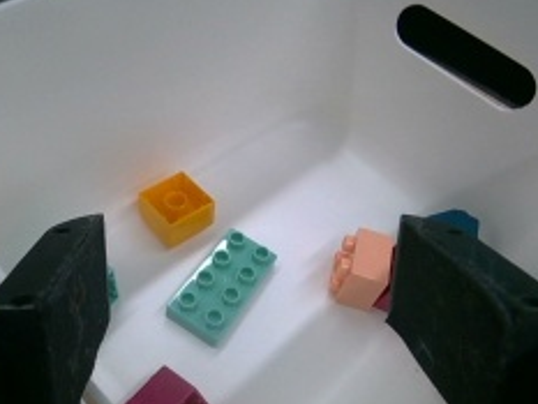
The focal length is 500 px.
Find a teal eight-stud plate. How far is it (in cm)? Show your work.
Position in the image: (222, 285)
Opposite edges: (196, 268), (248, 303)
Size in pixels = sqrt((248 - 196)**2 + (303 - 268)**2) = 63 px
True size ~ 3.2 cm
Depth = focal length * true size / size in pixels = 500 * 3.2 / 63 = 25.4 cm
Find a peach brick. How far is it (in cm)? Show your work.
Position in the image: (363, 266)
Opposite edges: (354, 305), (369, 230)
Size in pixels = sqrt((369 - 354)**2 + (305 - 230)**2) = 76 px
True size ~ 4.1 cm
Depth = focal length * true size / size in pixels = 500 * 4.1 / 76 = 27.0 cm
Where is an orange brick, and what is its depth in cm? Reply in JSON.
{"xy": [176, 208], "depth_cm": 27.8}
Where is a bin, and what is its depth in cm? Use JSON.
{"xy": [58, 95], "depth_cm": 20.8}
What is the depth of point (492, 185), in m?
0.28
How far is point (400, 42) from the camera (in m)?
0.28
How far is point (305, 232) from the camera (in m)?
0.30
